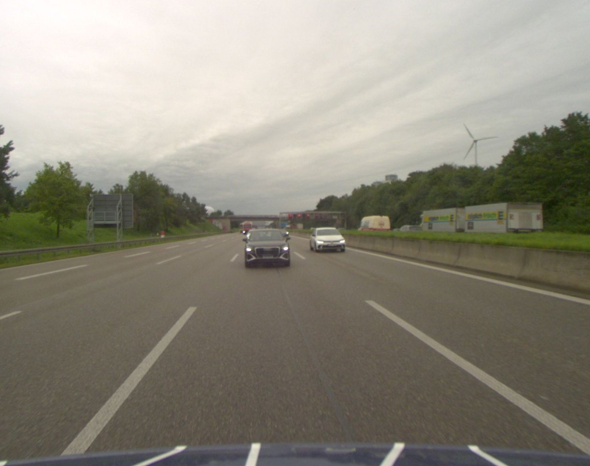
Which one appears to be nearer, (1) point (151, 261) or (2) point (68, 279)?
(2) point (68, 279)

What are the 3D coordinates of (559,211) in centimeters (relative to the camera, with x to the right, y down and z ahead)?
(1819, -153, 3152)

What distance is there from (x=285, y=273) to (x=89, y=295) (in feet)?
21.8

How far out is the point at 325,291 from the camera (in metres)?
10.7

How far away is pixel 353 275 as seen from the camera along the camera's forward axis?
14.0m

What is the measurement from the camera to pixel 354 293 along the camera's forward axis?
10.2 meters

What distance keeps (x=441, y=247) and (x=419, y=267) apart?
109 cm

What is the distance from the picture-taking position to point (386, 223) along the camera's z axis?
41.7 metres

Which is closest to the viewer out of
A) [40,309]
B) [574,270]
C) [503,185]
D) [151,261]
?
[40,309]

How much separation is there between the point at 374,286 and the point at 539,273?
3816 millimetres

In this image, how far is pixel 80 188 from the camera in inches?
1939

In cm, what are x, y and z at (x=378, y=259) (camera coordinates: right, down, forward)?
(358, 120, 1945)

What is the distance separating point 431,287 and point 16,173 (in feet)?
126

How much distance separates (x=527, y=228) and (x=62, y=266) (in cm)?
3016

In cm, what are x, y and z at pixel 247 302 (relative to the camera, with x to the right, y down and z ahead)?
(-114, 158, 946)

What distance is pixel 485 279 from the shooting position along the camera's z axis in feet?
40.6

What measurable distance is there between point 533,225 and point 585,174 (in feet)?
103

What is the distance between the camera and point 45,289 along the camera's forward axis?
12.2 m

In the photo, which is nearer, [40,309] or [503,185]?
[40,309]

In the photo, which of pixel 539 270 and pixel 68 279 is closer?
pixel 539 270

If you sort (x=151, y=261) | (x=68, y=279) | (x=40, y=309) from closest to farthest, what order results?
(x=40, y=309)
(x=68, y=279)
(x=151, y=261)

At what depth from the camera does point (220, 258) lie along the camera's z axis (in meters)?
23.1

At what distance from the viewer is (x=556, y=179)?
61106 millimetres
